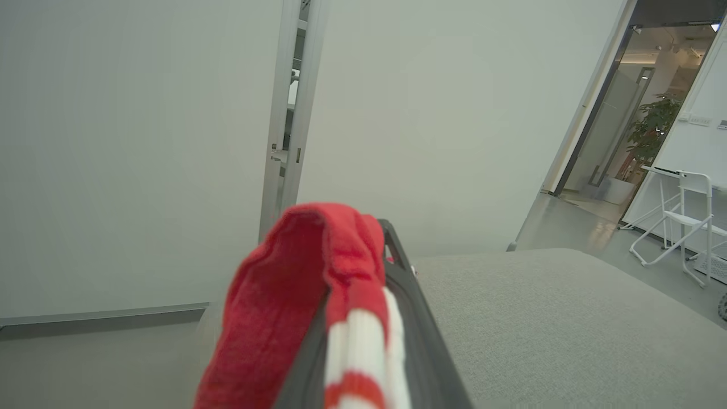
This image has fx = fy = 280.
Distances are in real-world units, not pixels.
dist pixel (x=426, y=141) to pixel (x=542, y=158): 21.2 in
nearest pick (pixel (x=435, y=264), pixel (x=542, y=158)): Pixel (x=435, y=264)
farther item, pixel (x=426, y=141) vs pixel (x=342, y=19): Pixel (x=426, y=141)
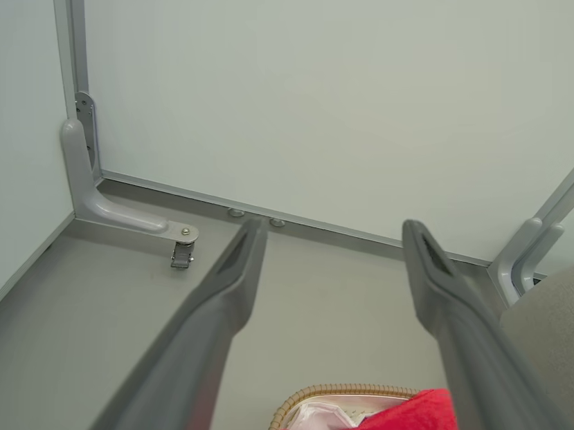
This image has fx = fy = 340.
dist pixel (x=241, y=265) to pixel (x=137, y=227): 24.1 in
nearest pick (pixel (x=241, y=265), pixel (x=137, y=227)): Pixel (x=241, y=265)
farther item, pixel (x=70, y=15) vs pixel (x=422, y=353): Pixel (x=422, y=353)
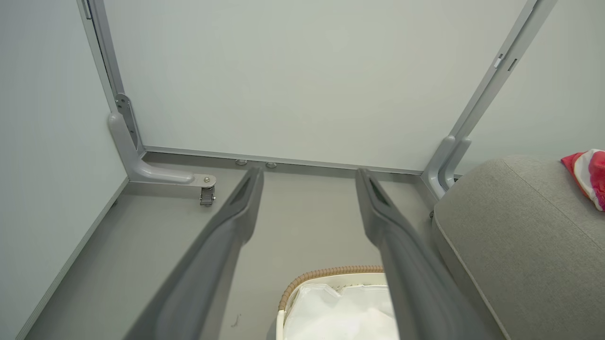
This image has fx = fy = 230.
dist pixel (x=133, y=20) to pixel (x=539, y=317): 37.6 in
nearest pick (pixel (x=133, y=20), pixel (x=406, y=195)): Pixel (x=133, y=20)
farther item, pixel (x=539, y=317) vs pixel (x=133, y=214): Pixel (x=133, y=214)
